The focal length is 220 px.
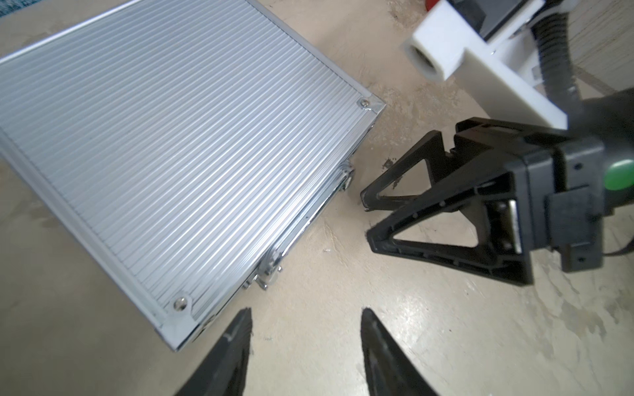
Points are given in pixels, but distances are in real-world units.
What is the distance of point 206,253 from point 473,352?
0.228 m

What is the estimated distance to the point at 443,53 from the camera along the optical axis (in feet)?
0.352

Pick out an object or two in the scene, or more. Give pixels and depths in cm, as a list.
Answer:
- latch (270, 270): 14.8 cm

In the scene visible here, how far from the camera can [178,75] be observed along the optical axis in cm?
15.8

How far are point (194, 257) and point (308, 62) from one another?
161 mm

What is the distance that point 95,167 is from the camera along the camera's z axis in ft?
0.421

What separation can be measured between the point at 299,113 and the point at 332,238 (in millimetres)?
103

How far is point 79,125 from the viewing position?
13.5 cm

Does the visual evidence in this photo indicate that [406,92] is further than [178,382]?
Yes

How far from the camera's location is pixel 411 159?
184 millimetres

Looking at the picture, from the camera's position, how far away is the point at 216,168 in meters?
0.141

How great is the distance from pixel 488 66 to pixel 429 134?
0.074 metres

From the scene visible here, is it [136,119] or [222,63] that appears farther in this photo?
[222,63]

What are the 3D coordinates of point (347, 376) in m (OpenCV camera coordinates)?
(0.030, 0.130, 0.167)

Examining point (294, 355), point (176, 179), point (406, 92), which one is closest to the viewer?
point (176, 179)

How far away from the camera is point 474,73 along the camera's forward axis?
0.117m

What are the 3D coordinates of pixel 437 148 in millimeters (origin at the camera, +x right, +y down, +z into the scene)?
(105, -34, 179)

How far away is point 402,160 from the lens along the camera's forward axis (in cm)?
18.6
